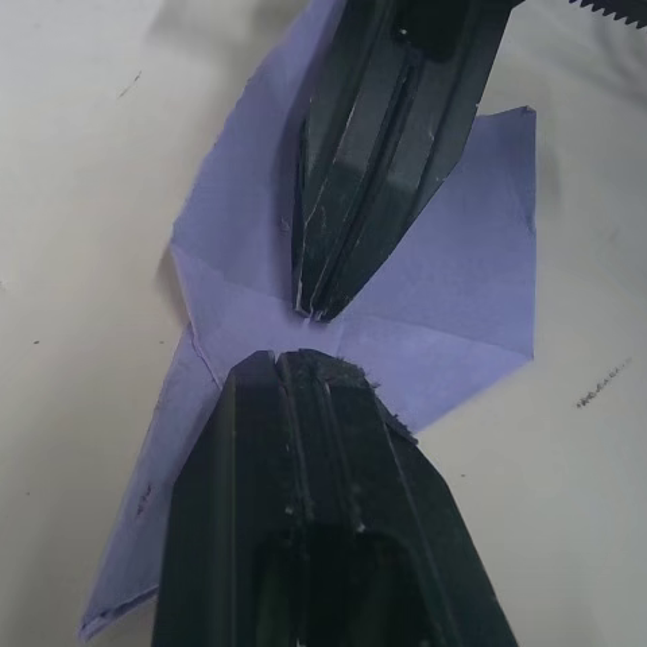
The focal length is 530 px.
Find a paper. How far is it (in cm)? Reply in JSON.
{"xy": [438, 326], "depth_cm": 11.1}
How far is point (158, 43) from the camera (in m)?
0.133
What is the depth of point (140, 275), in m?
0.105
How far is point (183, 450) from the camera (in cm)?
8.9
